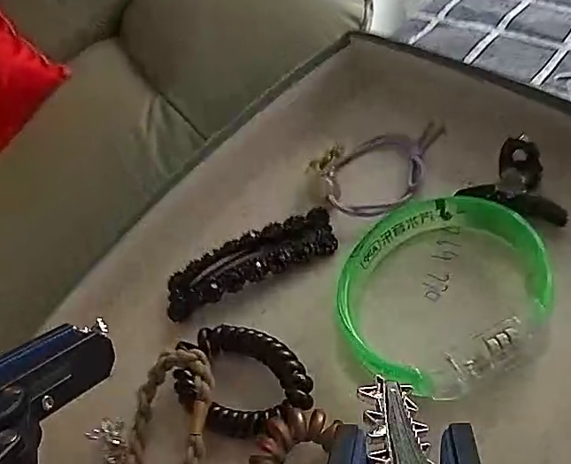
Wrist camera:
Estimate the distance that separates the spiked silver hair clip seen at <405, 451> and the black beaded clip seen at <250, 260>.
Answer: Somewhere around 127 mm.
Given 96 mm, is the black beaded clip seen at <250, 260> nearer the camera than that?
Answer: no
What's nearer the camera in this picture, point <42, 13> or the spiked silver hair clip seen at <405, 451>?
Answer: The spiked silver hair clip seen at <405, 451> is closer.
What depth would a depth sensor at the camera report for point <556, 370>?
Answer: Maybe 155 mm.
